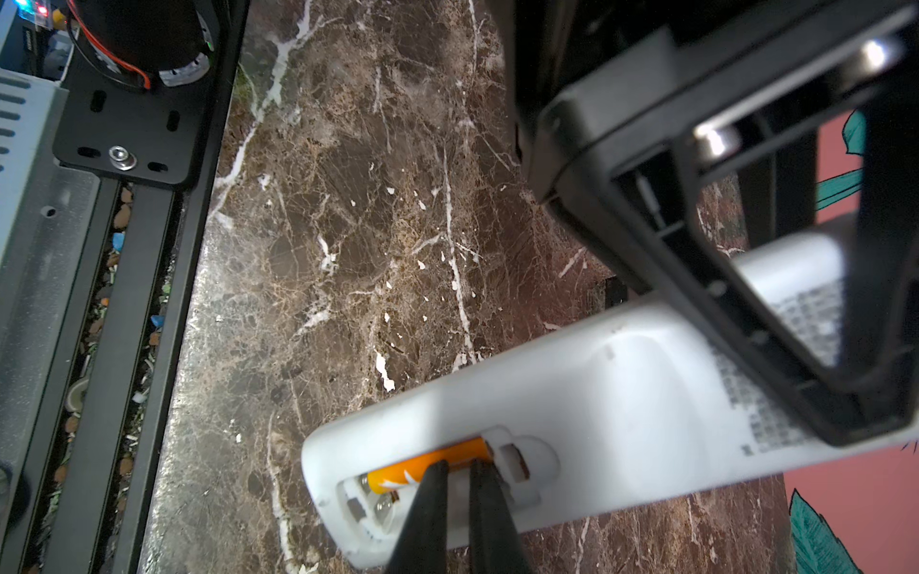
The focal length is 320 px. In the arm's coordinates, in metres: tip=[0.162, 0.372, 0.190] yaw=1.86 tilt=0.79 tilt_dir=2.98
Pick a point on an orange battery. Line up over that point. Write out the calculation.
Orange battery: at (403, 473)
Going straight down, the gripper lands at: (452, 481)
Error right in the picture ≈ -0.012 m
Error up in the picture ≈ 0.002 m
Picture right, in the arm's axes = (cos(yaw), sin(yaw)) = (cos(1.86), sin(1.86)) = (-0.285, 0.958)
Picture up, in the arm's axes = (-sin(yaw), cos(yaw)) = (-0.958, -0.285)
Move = error right * picture right + error up * picture up = -0.012 * (-0.285, 0.958) + 0.002 * (-0.958, -0.285) = (0.002, -0.012) m
New position = tip + move = (0.162, 0.372) + (0.002, -0.012) = (0.164, 0.360) m
Distance to move = sqrt(0.002^2 + (-0.012)^2) = 0.012 m
Lined up already (within 0.02 m)? 0.012 < 0.02, so yes
